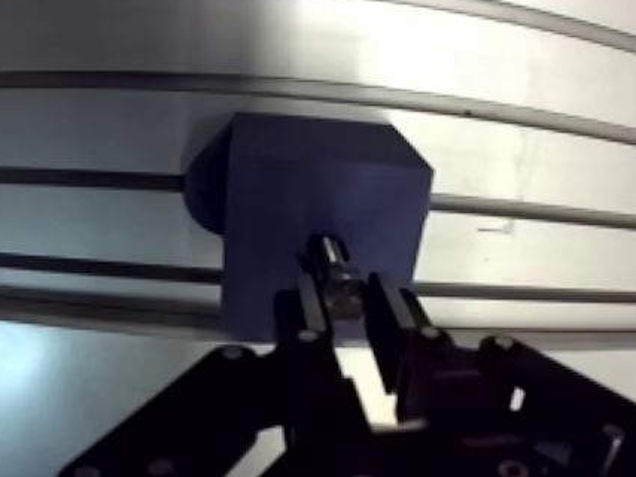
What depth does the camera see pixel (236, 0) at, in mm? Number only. 237
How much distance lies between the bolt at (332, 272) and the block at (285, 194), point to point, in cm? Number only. 3.6
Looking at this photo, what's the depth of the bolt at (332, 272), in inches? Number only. 7.4
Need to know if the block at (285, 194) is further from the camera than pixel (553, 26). No
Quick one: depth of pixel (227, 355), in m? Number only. 0.127
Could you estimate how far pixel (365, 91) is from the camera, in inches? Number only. 10.4
